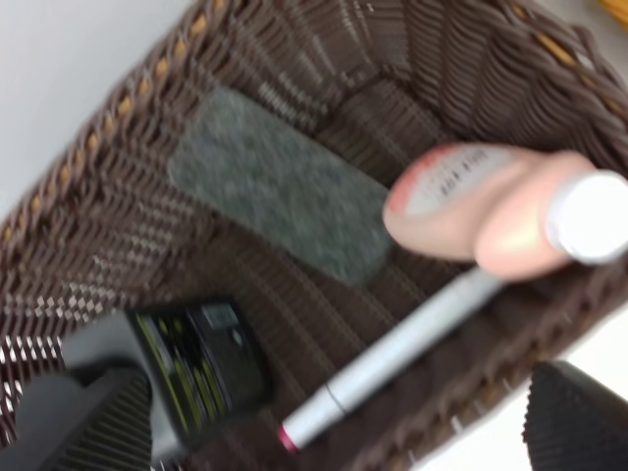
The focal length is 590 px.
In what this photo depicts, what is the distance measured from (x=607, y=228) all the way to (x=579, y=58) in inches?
2.29

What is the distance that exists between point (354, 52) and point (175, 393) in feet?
0.593

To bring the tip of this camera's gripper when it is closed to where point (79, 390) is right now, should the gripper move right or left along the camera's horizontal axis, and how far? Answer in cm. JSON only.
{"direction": "left", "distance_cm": 8.3}

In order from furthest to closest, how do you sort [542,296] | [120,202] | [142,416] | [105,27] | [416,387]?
[105,27], [120,202], [416,387], [542,296], [142,416]

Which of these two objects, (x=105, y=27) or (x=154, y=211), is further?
(x=105, y=27)

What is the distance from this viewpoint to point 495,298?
0.279 metres

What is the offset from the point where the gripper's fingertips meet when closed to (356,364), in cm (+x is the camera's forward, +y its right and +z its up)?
(18.0, 1.6, -3.3)

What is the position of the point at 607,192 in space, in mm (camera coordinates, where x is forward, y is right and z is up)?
(193, 93, 15)

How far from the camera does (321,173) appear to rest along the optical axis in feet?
0.893

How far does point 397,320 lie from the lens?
1.001 feet

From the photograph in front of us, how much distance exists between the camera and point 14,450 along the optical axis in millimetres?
89

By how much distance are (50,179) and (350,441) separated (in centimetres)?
18.0

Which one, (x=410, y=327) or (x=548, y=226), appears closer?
(x=548, y=226)

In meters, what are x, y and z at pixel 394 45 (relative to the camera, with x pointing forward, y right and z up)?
(0.285, 0.036, 0.093)

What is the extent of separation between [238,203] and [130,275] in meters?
0.100

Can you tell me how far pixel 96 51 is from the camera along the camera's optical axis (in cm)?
36.7

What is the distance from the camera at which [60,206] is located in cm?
27.4

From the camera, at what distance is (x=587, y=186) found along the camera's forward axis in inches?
7.68

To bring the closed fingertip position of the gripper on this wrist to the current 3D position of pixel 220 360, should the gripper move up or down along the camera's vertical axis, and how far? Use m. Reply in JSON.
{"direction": "down", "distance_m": 0.026}

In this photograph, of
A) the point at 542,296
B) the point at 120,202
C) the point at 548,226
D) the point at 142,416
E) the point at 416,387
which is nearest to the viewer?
the point at 142,416

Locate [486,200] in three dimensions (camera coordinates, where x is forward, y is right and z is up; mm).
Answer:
(224, 63, 15)

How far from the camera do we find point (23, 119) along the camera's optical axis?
382 millimetres

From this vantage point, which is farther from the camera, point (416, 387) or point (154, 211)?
point (154, 211)

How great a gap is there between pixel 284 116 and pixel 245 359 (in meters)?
0.126

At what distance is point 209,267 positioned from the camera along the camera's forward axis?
34.0 cm

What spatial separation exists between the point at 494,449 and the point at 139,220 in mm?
212

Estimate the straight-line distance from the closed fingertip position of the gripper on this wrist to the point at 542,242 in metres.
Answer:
0.114
